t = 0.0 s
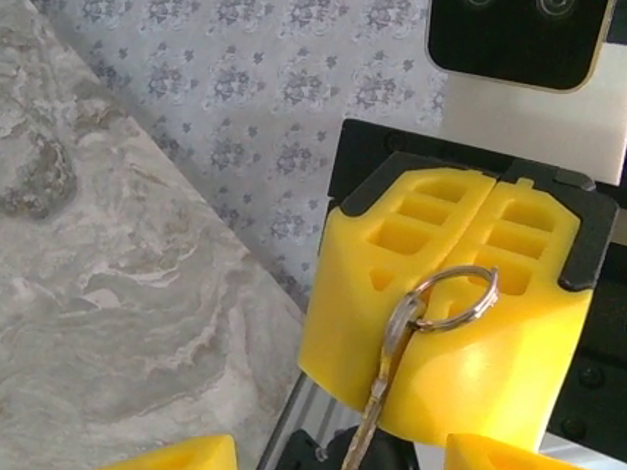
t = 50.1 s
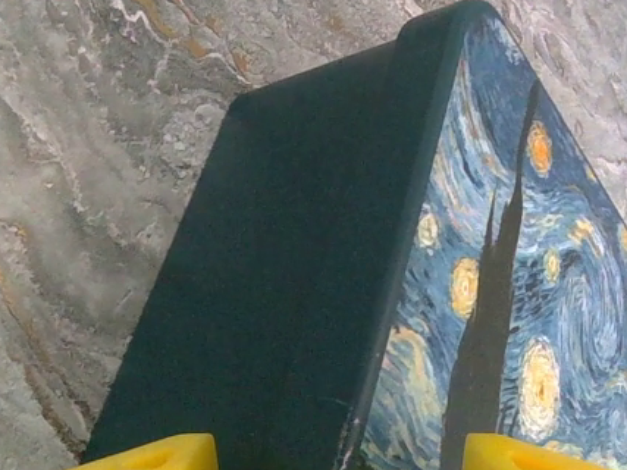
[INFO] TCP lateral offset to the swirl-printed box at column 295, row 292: Left by 0.8 centimeters.
